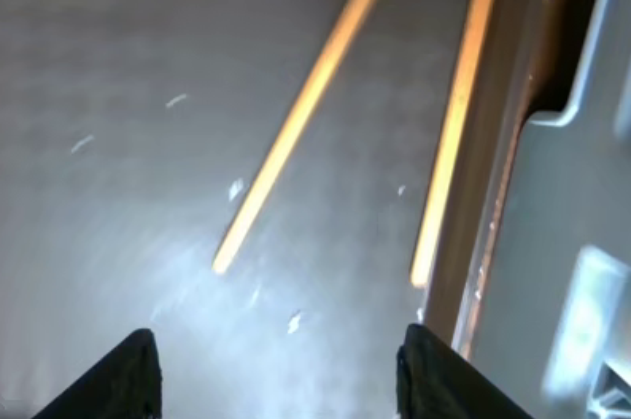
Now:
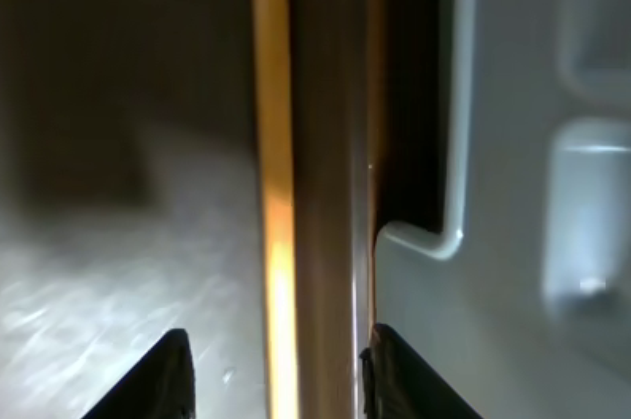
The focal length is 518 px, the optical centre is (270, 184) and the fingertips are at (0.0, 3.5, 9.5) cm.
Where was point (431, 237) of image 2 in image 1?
[558, 113]
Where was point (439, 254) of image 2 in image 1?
[560, 123]
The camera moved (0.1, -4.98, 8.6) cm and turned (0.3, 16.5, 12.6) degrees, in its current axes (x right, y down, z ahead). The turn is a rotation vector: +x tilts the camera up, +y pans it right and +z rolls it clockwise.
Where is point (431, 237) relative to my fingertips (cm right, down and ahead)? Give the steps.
Same point in image 1: (558, 113)
Lens distortion: small
With the camera's turn undone = (558, 113) rotated by (-0.3, -16.5, -12.6) degrees = (367, 83)
Parallax in y = 83 - 237 = -154 px
Pixels from centre = 83 - 184 = -101 px
Depth = (focal length * move down - pixels from centre * move ahead) / parallax = (518 * (-4.98) - (-101) * 8.6) / (-154) = (-2579.64 - (-868.6)) / (-154) = -1711.04 / (-154) = 11.1 cm
Right of the camera = (x - centre x) * depth / focal length = (431 - 270) * 11.1 / 518 = 3.4 cm
Down from the camera = (y - centre y) * depth / focal length = (237 - 184) * 11.1 / 518 = 1.1 cm
From the fingertips = (right, down, depth) - fingertips = (3.4, 1.1, 11.1) - (0.0, 3.5, 9.5) = (3.4, -2.4, 1.6) cm
Between the fingers? no
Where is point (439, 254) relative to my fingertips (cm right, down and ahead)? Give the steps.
Same point in image 1: (560, 123)
Lens distortion: small
With the camera's turn undone = (560, 123) rotated by (-0.3, -16.5, -12.6) degrees = (371, 92)
Parallax in y = 92 - 254 = -162 px
Pixels from centre = 92 - 184 = -92 px
Depth = (focal length * move down - pixels from centre * move ahead) / parallax = (518 * (-4.98) - (-92) * 8.6) / (-162) = (-2579.64 - (-791.2)) / (-162) = -1788.44 / (-162) = 11.0 cm
Right of the camera = (x - centre x) * depth / focal length = (439 - 270) * 11.0 / 518 = 3.6 cm
Down from the camera = (y - centre y) * depth / focal length = (254 - 184) * 11.0 / 518 = 1.5 cm
From the fingertips = (right, down, depth) - fingertips = (3.6, 1.5, 11.0) - (0.0, 3.5, 9.5) = (3.6, -2.0, 1.5) cm
Between the fingers? no
